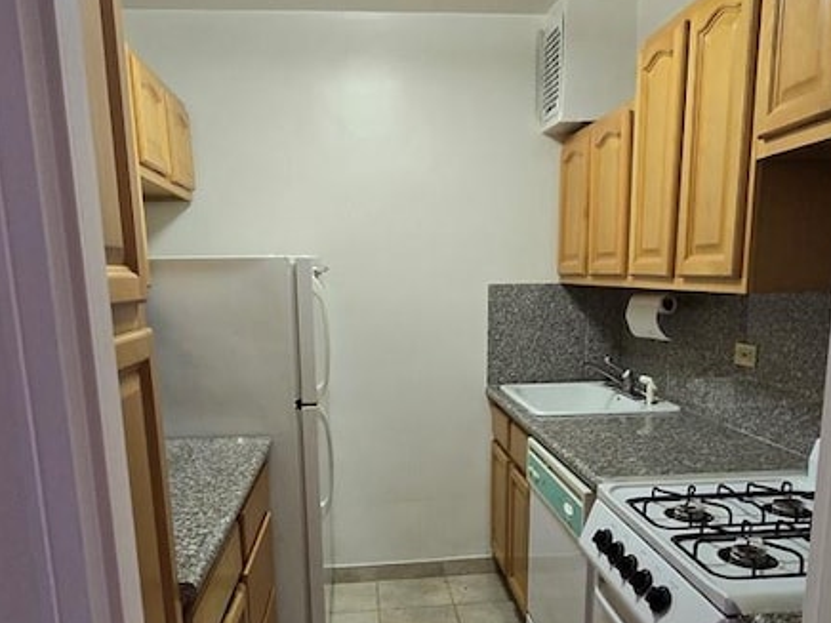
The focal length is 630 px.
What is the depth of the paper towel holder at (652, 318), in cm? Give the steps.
Opposite edges: (624, 312), (674, 312)
True span ≈ 20.0 cm
Apparent span = 674 - 624 = 50 px
Distance = focal length × true span / apparent span = 630 × 20.0 / 50 = 252.0 cm
